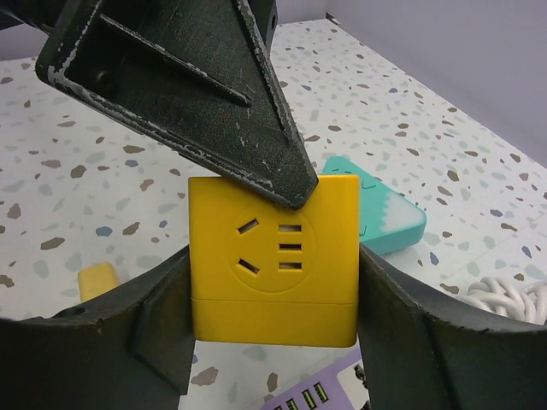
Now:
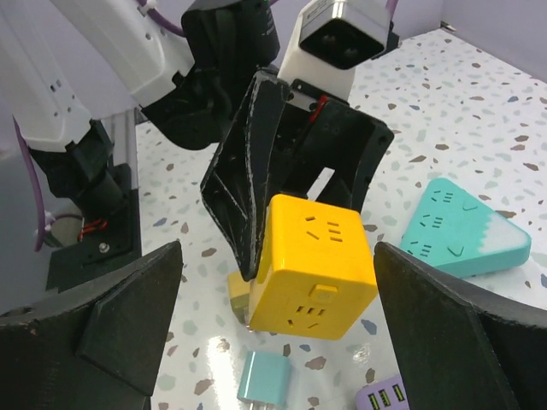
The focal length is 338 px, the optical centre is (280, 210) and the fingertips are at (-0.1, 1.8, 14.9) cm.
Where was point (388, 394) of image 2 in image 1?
[297, 403]
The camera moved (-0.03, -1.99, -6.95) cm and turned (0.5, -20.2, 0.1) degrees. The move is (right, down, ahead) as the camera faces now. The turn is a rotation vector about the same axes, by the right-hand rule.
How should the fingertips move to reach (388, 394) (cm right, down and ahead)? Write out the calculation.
Match in image 1: (297, 403)
Lens distortion: small
With the camera's turn undone = (297, 403) rotated by (-0.5, 20.2, -0.1) degrees = (425, 424)
Parallax in x = 425 − 388 = 37 px
Pixels from centre = 425 − 280 = 145 px
Depth = (focal length × move right − pixels from centre × move ahead) / parallax = (338 × (-0.03) − 145 × (-6.95)) / 37 = (-10.14 − (-1007.75)) / 37 = 997.61 / 37 = 27.0 cm
Right of the camera ≈ 8.8 cm
Down from the camera ≈ 14.9 cm
From the fingertips = (right, down, depth) − fingertips = (8.8, 14.9, 27.0) − (-0.1, 1.8, 14.9) = (8.9, 13.1, 12.1) cm
Between the fingers? no
